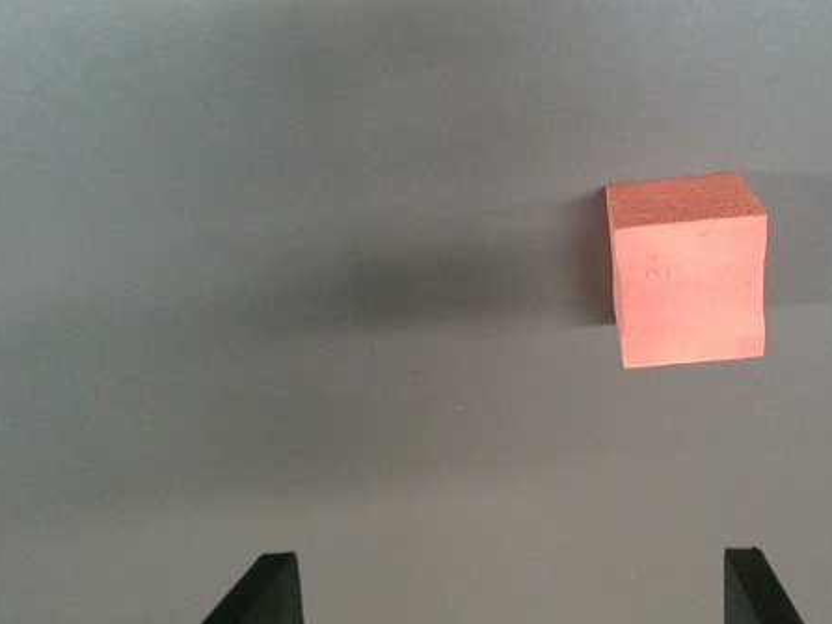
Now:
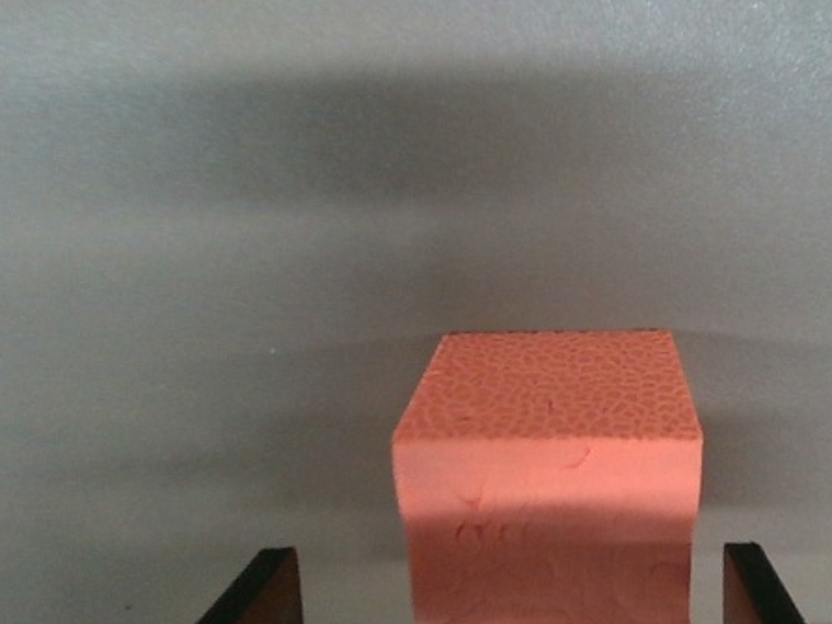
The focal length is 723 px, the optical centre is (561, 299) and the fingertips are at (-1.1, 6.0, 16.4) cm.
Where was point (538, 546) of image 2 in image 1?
[686, 280]
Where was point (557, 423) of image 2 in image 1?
[692, 215]
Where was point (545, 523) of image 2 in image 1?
[689, 267]
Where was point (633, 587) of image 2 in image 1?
[735, 298]
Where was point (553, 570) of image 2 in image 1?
[694, 292]
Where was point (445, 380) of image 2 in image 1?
[622, 205]
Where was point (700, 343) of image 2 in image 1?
[761, 177]
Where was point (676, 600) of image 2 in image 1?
[757, 302]
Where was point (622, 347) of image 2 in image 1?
[712, 182]
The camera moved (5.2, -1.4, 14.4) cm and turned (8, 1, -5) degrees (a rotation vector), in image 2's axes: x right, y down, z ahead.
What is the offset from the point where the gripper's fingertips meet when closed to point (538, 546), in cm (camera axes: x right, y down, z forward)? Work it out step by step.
Match in image 1: (686, 280)
Lens distortion: small
Without the rotation = (686, 280) rotated by (-8, -1, 5) degrees = (671, 392)
Parallax in y = 392 - 546 = -154 px
Pixels from centre = 392 - 299 = 93 px
Depth = (focal length * move down - pixels from centre * move ahead) / parallax = (723 * (-1.4) - 93 * 14.4) / (-154) = (-1012.2 - 1339.2) / (-154) = -2351.4 / (-154) = 15.3 cm
Right of the camera = (x - centre x) * depth / focal length = (538 - 561) * 15.3 / 723 = -0.5 cm
Down from the camera = (y - centre y) * depth / focal length = (546 - 299) * 15.3 / 723 = 5.2 cm
From the fingertips = (right, down, depth) - fingertips = (-0.5, 5.2, 15.3) - (-1.1, 6.0, 16.4) = (0.6, -0.8, -1.1) cm
Between the fingers? yes
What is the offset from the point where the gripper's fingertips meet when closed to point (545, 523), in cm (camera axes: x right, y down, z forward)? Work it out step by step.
Match in image 1: (689, 267)
Lens distortion: small
Without the rotation = (689, 267) rotated by (-8, -1, 5) degrees = (674, 379)
Parallax in y = 379 - 523 = -144 px
Pixels from centre = 379 - 299 = 80 px
Depth = (focal length * move down - pixels from centre * move ahead) / parallax = (723 * (-1.4) - 80 * 14.4) / (-144) = (-1012.2 - 1152) / (-144) = -2164.2 / (-144) = 15.0 cm
Right of the camera = (x - centre x) * depth / focal length = (545 - 561) * 15.0 / 723 = -0.3 cm
Down from the camera = (y - centre y) * depth / focal length = (523 - 299) * 15.0 / 723 = 4.6 cm
From the fingertips = (right, down, depth) - fingertips = (-0.3, 4.6, 15.0) - (-1.1, 6.0, 16.4) = (0.8, -1.4, -1.4) cm
Between the fingers? maybe
